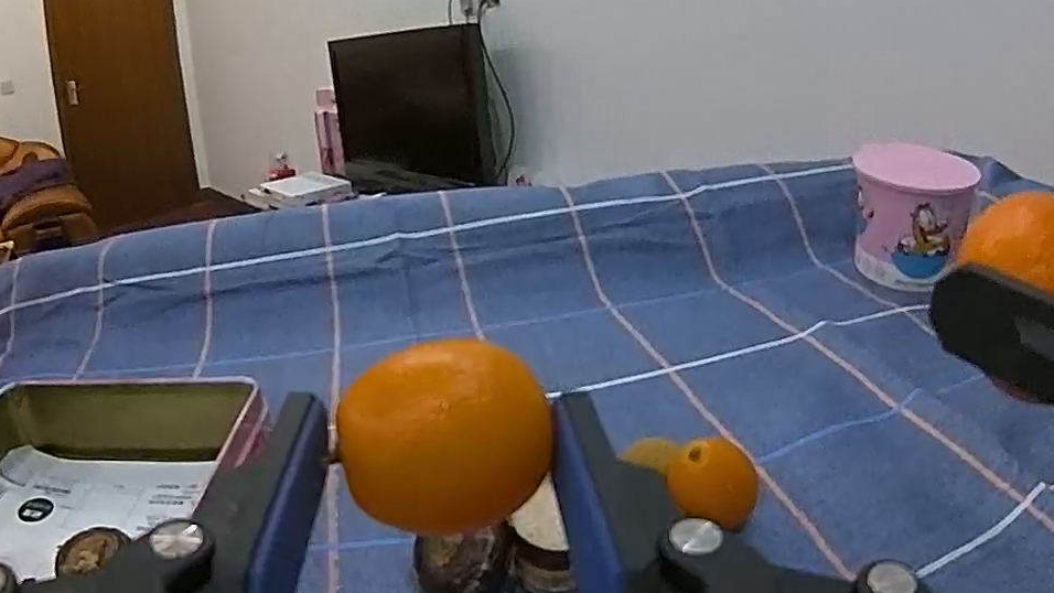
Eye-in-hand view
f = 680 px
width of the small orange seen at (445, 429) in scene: 3.6 cm
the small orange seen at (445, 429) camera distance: 10.5 cm
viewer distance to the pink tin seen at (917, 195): 36.2 cm
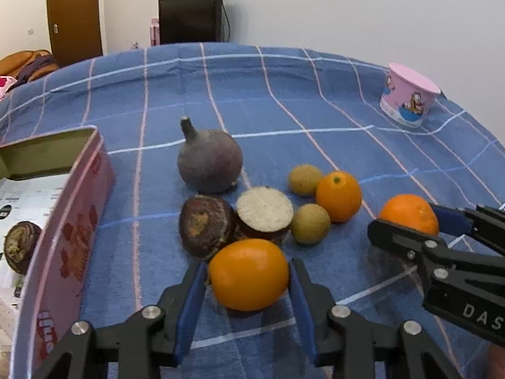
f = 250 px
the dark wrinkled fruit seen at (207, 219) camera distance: 13.5 cm
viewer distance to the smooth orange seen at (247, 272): 10.3 cm
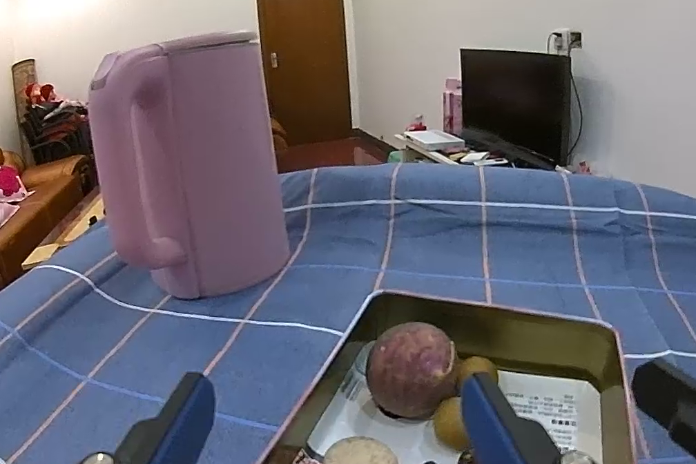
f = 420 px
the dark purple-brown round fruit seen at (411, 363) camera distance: 20.0 cm
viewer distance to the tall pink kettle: 28.2 cm
